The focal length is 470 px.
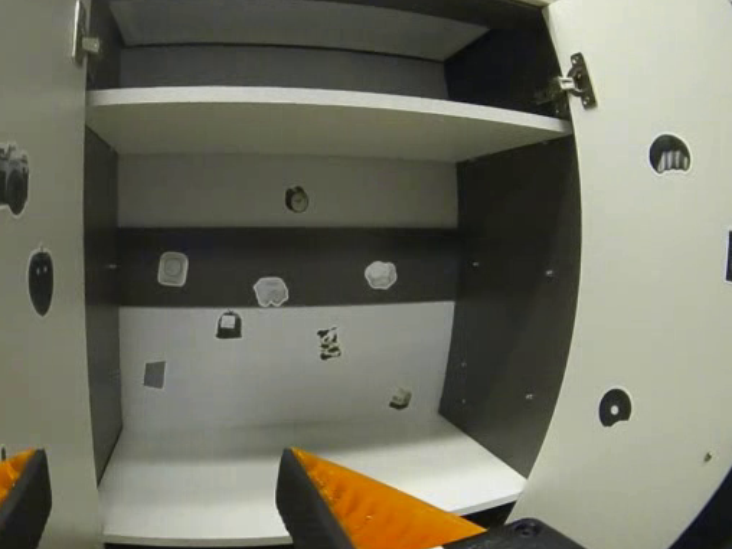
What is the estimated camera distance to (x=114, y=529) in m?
0.330

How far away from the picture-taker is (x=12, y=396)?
15.4 centimetres

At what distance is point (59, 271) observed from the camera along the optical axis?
227mm

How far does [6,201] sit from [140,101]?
186 mm

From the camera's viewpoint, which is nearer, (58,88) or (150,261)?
(58,88)

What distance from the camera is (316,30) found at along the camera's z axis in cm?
51.8

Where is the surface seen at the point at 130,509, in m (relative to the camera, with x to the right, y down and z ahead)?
(-0.209, 0.280, 0.370)

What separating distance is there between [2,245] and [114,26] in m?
0.428

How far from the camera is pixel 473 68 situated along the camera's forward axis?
57.6 cm

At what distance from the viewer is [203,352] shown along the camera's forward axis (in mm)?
578

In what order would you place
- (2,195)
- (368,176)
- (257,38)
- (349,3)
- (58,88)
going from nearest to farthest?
(2,195)
(58,88)
(349,3)
(257,38)
(368,176)

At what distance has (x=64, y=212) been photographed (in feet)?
0.764

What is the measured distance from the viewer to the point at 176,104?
12.42 inches

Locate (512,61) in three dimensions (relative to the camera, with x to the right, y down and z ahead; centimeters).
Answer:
(20.6, -27.3, 49.2)

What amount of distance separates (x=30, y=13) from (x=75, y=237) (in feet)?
0.563

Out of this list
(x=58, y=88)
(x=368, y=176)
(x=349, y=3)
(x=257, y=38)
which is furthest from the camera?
(x=368, y=176)

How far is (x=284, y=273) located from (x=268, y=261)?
0.028m

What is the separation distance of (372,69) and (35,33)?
0.522 meters

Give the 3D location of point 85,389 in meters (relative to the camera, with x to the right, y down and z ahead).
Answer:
(-0.194, 0.100, 0.278)

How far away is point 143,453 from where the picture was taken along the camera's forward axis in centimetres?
49.0

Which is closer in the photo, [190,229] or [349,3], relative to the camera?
[349,3]

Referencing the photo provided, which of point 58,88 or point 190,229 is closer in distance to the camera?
point 58,88

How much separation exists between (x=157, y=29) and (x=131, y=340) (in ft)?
1.538
